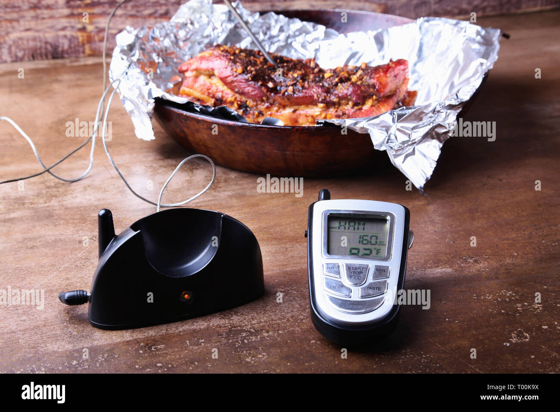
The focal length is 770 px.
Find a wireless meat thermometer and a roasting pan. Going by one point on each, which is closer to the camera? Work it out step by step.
Wireless meat thermometer: at (356, 266), depth ≈ 47.9 cm
Roasting pan: at (281, 139), depth ≈ 60.6 cm
Depths: 47.9 < 60.6
Answer: wireless meat thermometer
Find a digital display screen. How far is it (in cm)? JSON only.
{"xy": [357, 236], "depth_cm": 49.0}
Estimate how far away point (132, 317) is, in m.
0.485
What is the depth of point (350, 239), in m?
0.489
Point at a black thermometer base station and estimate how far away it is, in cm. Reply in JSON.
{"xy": [171, 268], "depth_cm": 48.5}
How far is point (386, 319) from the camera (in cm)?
45.8
